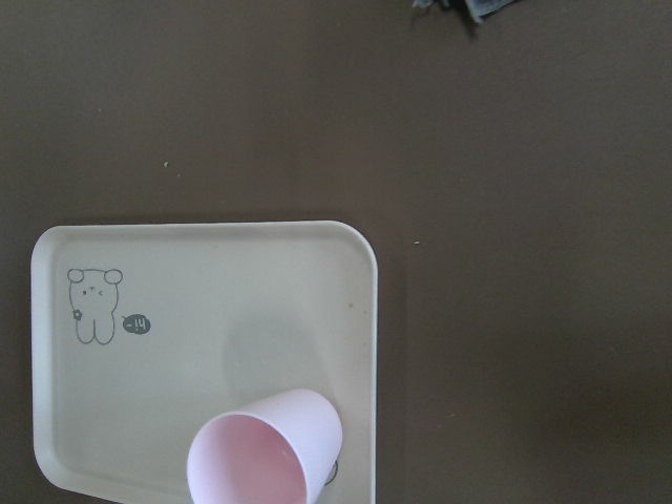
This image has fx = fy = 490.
Give the depth of point (519, 141) relative to the camera. I need it in m. Reply in plain English.
From where the picture was taken, point (519, 141) is about 0.295 metres away.
Tell me how far into the scene point (266, 274) sits, measured from the camera. I need it in m. Reply in plain English.
Point (266, 274) lies at roughly 0.353 metres from the camera.
depth from camera for point (419, 17)
I need it in m. Reply in plain English.
The camera is separated from point (419, 17) by 0.314 metres.
Pick the farther one: point (11, 40) or point (167, 45). Reply in plain English.
Of point (11, 40) and point (167, 45), the one sitting further away is point (11, 40).
Who's closer to the camera, point (484, 454) or point (118, 240)? Reply in plain English.
Of point (484, 454) and point (118, 240), the camera is closer to point (484, 454).
Can you measure point (419, 17) to point (11, 40)? I need it in m. Reply in plain English.
The distance separating point (419, 17) and point (11, 40) is roughly 0.377 metres.
